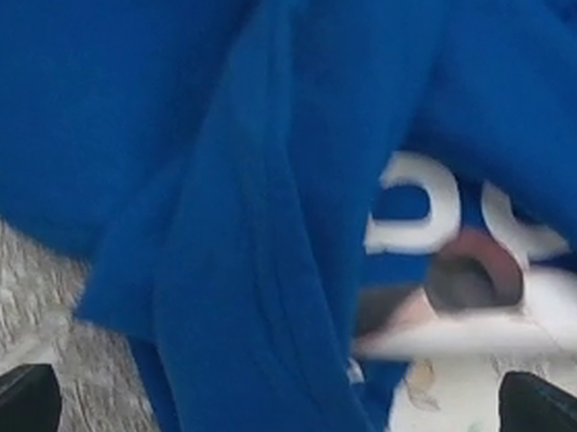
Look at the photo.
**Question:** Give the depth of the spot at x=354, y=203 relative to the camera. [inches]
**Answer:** 6.1 inches.

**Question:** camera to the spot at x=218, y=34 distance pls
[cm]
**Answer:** 19.6 centimetres.

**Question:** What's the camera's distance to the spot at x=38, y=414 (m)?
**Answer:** 0.137 metres.

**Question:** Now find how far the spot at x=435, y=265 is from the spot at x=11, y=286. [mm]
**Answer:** 106 millimetres.

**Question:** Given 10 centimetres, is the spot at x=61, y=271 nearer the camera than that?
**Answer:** No.

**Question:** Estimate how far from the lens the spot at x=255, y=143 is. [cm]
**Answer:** 14.2 centimetres.

